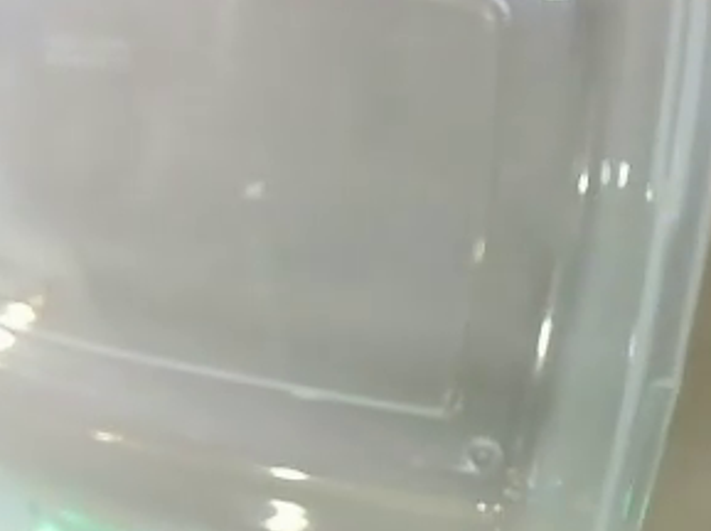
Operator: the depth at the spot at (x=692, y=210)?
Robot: 7.9 inches
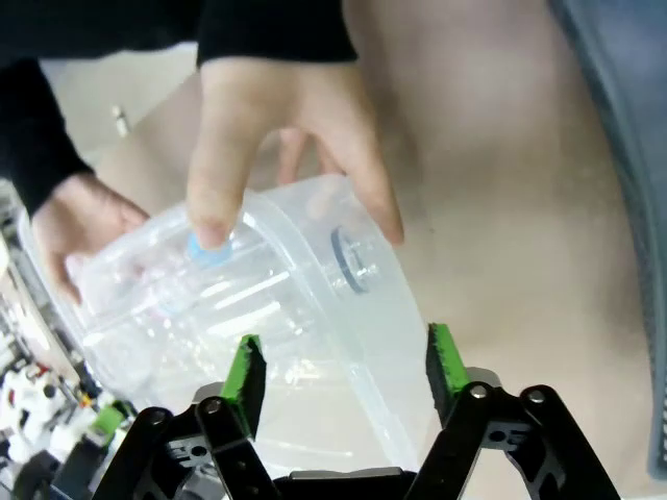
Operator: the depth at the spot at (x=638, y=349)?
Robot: 9.0 inches
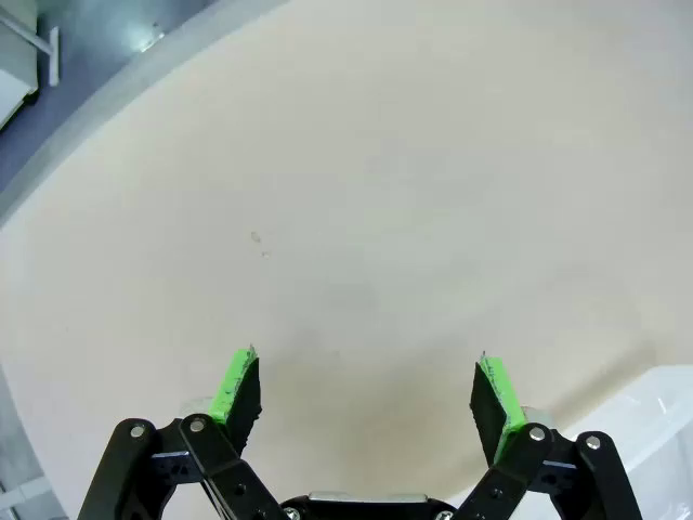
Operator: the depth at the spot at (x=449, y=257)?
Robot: 9.4 inches
